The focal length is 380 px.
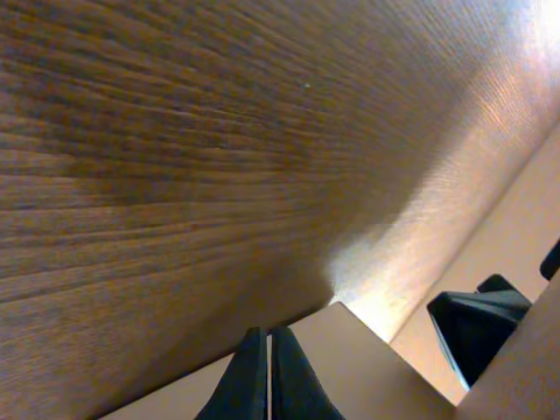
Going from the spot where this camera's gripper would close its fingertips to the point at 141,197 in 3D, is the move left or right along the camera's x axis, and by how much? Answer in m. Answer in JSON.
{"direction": "left", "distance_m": 0.033}

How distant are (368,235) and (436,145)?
74 millimetres

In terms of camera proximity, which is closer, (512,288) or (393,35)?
(393,35)

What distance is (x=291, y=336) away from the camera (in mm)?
85

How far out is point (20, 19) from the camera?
58mm

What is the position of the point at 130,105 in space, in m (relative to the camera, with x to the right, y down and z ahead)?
(-0.032, -0.022, 0.079)

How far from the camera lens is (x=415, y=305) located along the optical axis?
83.1 centimetres

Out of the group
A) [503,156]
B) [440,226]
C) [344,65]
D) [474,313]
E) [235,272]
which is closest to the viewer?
[344,65]

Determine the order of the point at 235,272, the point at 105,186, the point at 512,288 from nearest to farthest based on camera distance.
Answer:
the point at 105,186 → the point at 235,272 → the point at 512,288

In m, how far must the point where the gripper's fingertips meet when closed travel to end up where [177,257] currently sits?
0.044

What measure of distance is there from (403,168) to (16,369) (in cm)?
20.5

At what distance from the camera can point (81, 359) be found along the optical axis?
115 millimetres

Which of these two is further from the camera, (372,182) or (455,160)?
(455,160)

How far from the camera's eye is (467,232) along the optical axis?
70.3cm

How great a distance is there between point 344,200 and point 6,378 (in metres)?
0.148

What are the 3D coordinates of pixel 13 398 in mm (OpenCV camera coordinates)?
(-75, 53, 104)

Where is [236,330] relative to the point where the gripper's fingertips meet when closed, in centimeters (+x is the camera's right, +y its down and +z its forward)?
(-1.9, 2.6, 9.3)

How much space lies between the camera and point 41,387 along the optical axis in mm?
110

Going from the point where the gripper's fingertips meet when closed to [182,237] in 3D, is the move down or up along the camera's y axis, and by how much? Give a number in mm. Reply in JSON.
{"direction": "up", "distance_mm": 26}

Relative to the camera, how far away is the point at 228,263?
14.5cm

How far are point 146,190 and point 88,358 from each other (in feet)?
0.204

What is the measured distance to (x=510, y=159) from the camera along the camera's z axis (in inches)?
21.71

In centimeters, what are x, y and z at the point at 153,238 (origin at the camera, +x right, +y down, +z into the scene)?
(-3.6, 0.8, 10.8)

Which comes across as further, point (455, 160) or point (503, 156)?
point (503, 156)

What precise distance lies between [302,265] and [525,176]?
31.14 inches

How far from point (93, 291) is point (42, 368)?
28 mm

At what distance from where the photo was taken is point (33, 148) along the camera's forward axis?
71 mm
